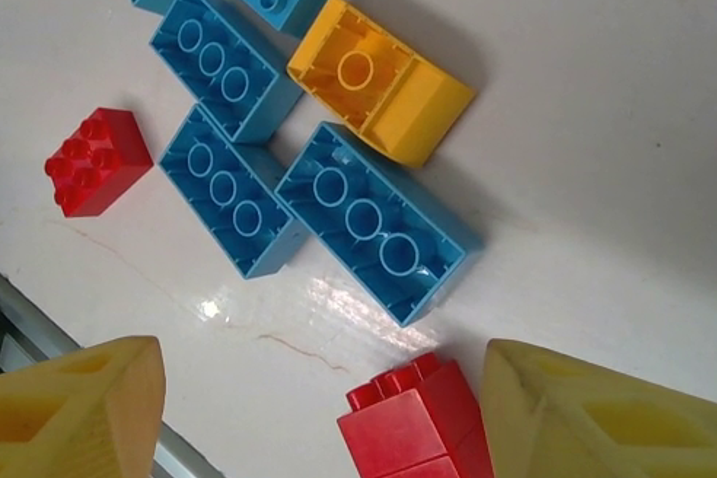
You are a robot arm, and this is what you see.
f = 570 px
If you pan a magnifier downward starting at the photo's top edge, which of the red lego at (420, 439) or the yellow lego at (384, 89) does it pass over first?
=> the yellow lego
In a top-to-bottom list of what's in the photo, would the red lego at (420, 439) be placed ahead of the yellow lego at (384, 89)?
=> no
